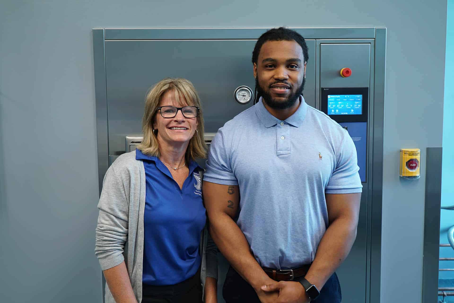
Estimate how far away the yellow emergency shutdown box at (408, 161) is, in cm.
164.9
